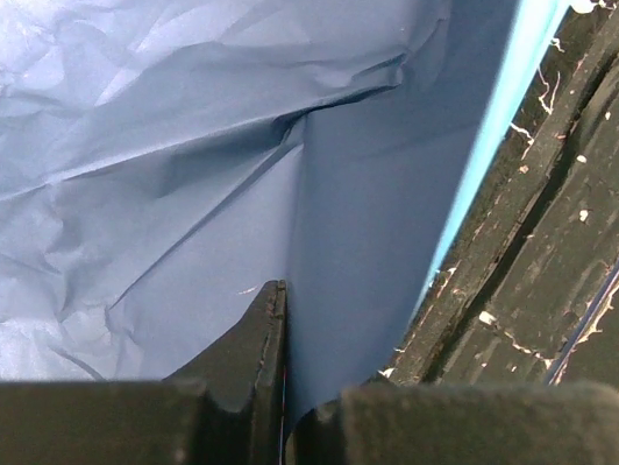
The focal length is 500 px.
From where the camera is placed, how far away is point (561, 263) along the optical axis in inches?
10.70

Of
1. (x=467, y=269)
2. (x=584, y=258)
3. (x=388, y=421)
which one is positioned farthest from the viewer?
(x=584, y=258)

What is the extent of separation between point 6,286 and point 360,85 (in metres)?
0.154

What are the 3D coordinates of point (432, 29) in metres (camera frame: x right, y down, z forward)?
(0.047, -0.078, 0.195)

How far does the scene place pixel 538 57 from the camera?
0.237 m

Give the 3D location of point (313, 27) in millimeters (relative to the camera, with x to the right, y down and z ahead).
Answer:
(1, -79, 193)

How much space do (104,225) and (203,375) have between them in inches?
4.96

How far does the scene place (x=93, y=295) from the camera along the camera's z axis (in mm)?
191

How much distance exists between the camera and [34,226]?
0.179m

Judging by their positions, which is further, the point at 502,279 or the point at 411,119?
the point at 502,279

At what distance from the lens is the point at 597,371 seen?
0.291 metres

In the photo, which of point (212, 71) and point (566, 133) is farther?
point (566, 133)

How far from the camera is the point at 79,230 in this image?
0.184 m

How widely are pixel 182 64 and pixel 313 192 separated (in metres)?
0.068

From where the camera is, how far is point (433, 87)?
0.628 ft

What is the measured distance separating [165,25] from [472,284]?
0.183 meters

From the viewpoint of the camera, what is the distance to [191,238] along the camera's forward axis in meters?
0.197

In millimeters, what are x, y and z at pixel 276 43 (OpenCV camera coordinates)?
(-13, -72, 191)

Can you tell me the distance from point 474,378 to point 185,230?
0.171 meters

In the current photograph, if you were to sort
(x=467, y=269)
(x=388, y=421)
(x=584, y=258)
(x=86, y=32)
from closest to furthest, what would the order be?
(x=388, y=421) < (x=86, y=32) < (x=467, y=269) < (x=584, y=258)

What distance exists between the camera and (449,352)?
10.16 inches
